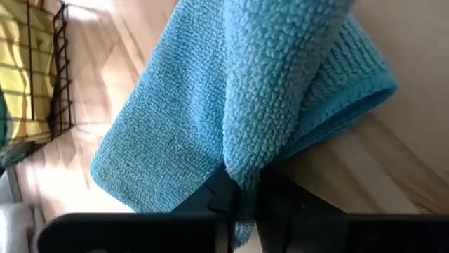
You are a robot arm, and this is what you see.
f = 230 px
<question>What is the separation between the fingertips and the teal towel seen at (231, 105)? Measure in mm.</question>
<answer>Roughly 41 mm</answer>
